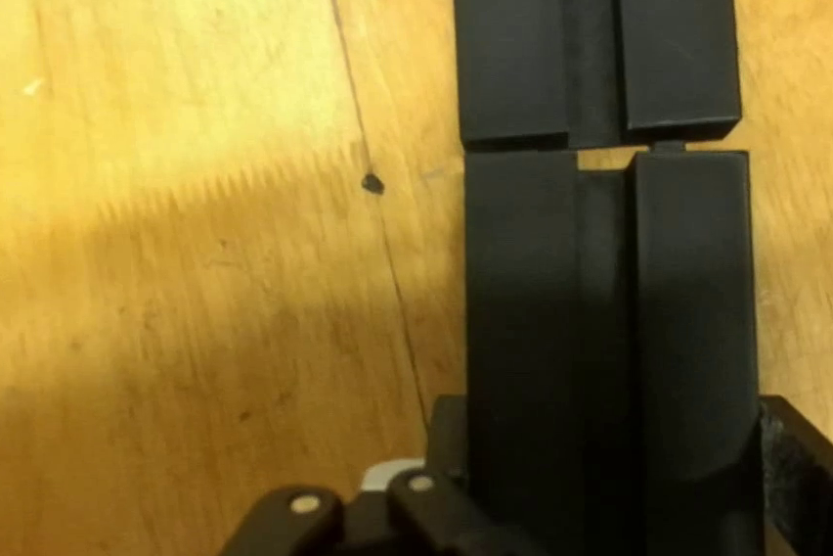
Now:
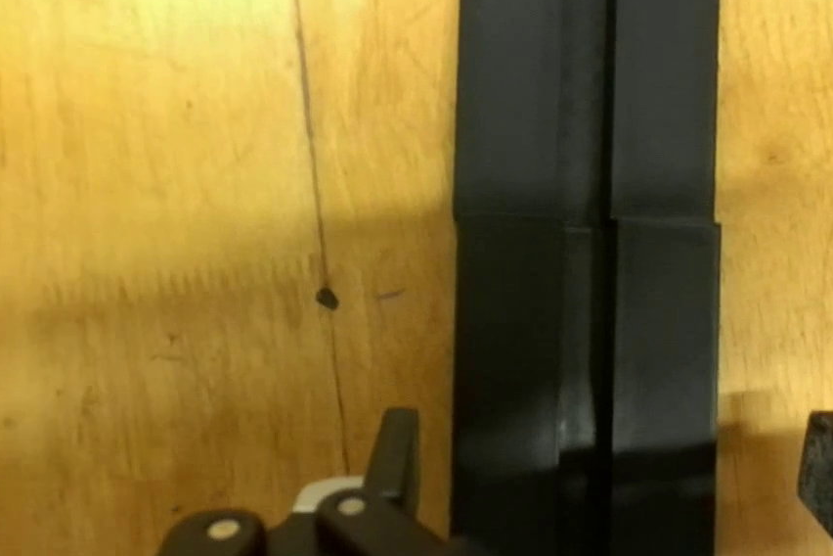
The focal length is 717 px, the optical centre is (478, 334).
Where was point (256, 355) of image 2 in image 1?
[308, 250]
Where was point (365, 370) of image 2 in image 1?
[418, 251]
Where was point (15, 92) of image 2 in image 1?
[55, 26]
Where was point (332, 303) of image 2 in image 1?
[378, 188]
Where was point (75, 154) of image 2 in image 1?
[116, 76]
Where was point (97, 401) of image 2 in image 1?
[157, 314]
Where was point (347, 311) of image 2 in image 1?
[394, 194]
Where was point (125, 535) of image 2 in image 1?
[197, 445]
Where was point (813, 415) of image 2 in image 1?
moved
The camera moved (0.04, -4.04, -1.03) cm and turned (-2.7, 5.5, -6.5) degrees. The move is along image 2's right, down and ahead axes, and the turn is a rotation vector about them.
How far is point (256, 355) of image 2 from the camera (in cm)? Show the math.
In image 1: (308, 250)
Lens distortion: small
Without the rotation = (308, 250) rotated by (2.7, -5.5, 6.5) degrees = (245, 189)
Parallax in y = 189 − 355 = -166 px
Pixels from centre = 189 − 334 = -145 px
Depth = (focal length × move down − pixels from centre × move ahead) / parallax = (717 × (-4.04) − (-145) × (-1.03)) / (-166) = (-2896.68 − 149.35) / (-166) = -3046.03 / (-166) = 18.3 cm
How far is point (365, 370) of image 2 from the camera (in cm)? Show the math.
In image 1: (418, 251)
Lens distortion: small
Without the rotation = (418, 251) rotated by (2.7, -5.5, 6.5) degrees = (359, 205)
Parallax in y = 205 − 370 = -165 px
Pixels from centre = 205 − 334 = -129 px
Depth = (focal length × move down − pixels from centre × move ahead) / parallax = (717 × (-4.04) − (-129) × (-1.03)) / (-165) = (-2896.68 − 132.87) / (-165) = -3029.55 / (-165) = 18.4 cm
